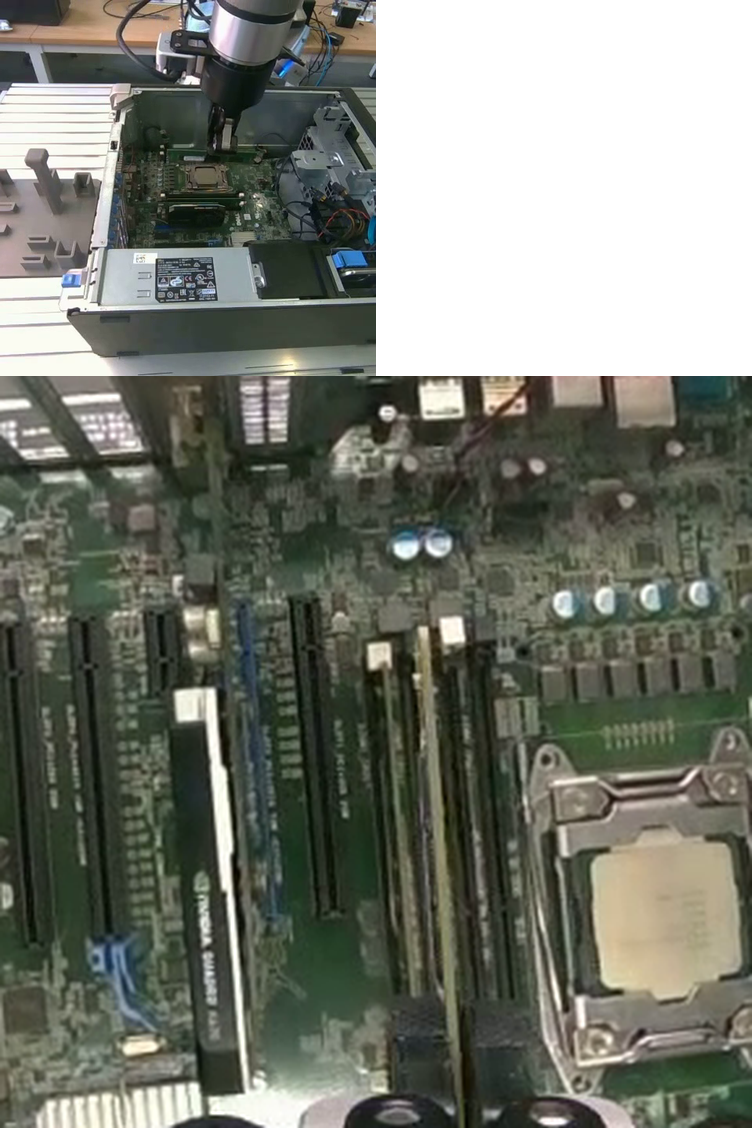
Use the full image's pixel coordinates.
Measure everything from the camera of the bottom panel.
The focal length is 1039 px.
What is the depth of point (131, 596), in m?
0.30
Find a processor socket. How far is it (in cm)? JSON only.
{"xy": [667, 909], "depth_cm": 29.8}
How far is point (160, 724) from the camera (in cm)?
29.2
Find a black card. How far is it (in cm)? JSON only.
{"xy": [204, 899], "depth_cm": 22.4}
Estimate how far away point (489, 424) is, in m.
0.30
